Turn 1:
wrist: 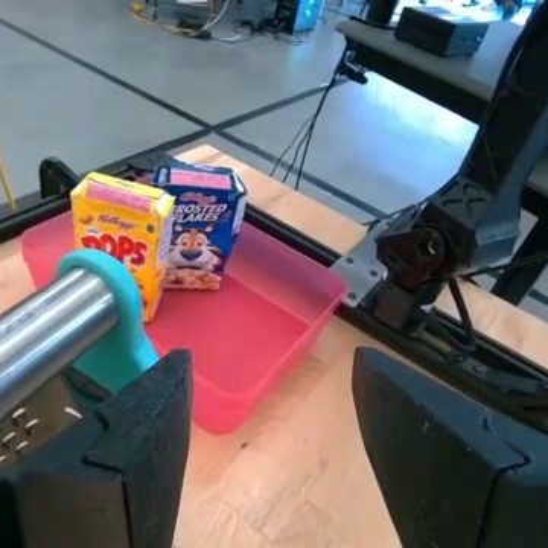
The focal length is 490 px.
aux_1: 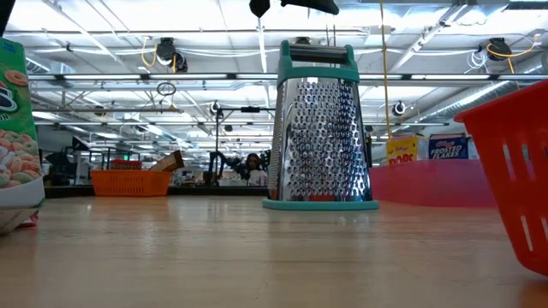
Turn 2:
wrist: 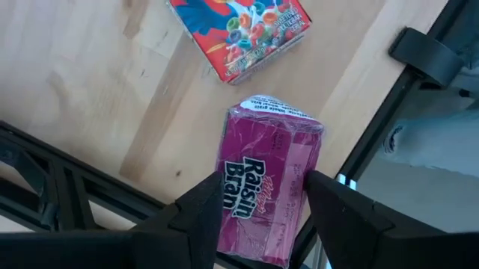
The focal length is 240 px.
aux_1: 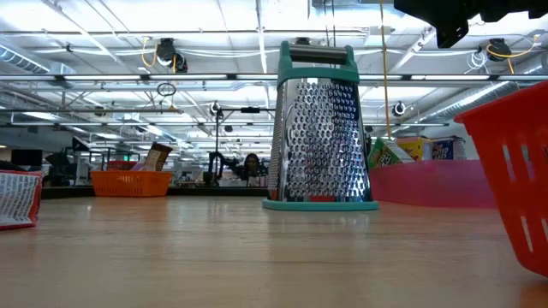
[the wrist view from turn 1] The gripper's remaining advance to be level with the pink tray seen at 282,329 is 34.7 centimetres.
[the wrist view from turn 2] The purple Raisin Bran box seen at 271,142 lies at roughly 10.1 centimetres from the camera.
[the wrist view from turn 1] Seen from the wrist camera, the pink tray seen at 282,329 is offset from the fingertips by 4.7 centimetres right.
